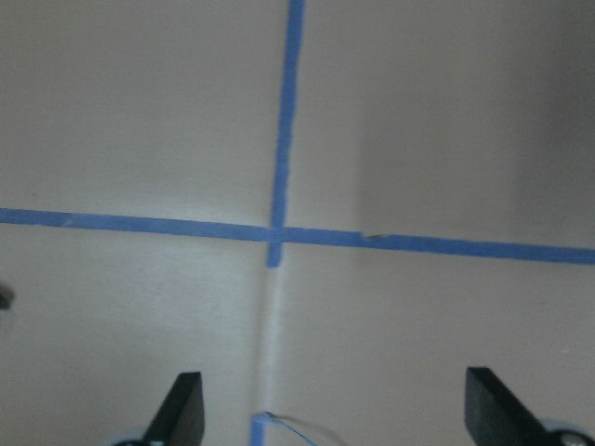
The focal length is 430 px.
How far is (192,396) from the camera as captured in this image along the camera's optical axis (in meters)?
0.132

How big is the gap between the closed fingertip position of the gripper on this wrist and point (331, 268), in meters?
0.143

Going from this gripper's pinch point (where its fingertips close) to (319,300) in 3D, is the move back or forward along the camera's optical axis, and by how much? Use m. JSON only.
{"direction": "forward", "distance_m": 0.144}

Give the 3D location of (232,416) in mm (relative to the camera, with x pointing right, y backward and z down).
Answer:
(-49, -318, 143)

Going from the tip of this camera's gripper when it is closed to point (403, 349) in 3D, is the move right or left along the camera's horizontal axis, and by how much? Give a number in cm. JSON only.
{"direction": "right", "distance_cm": 6.1}

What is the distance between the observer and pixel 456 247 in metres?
0.294

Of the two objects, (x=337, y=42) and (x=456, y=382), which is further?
(x=456, y=382)

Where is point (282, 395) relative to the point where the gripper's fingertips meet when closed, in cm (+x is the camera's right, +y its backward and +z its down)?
(-2.4, -15.4, 6.8)

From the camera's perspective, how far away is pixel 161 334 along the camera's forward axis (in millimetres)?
313

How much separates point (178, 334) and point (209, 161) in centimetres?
12.7

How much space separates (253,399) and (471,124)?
245 millimetres

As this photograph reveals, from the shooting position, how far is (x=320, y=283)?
302 mm

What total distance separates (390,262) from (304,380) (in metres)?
0.106

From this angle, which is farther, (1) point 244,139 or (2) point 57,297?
(2) point 57,297

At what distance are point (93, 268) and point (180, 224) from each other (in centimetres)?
7.3

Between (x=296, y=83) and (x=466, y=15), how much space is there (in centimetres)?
11.6

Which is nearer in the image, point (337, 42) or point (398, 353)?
point (337, 42)

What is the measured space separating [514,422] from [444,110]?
0.711ft

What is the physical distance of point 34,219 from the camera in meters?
0.307

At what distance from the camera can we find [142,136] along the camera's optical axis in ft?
0.970

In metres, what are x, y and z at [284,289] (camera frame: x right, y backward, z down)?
(-0.011, -0.304, 0.047)

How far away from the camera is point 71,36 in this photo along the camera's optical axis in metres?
0.290

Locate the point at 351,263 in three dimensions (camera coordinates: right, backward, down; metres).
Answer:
(0.036, -0.299, 0.028)

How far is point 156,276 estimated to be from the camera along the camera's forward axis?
308 mm

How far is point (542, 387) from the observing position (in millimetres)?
304
